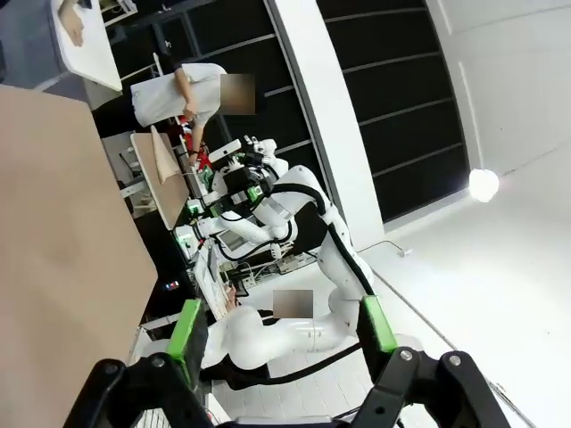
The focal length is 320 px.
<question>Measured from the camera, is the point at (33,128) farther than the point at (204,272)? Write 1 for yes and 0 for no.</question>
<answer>0</answer>
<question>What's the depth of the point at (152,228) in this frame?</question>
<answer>Depth: 2.06 m.</answer>
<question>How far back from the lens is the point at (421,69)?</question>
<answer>About 4.68 m.</answer>
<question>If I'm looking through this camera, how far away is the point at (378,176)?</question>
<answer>About 5.08 m from the camera.</answer>
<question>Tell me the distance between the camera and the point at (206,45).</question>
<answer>4.42 m, roughly.</answer>
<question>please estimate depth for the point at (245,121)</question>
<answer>4.75 m, roughly.</answer>
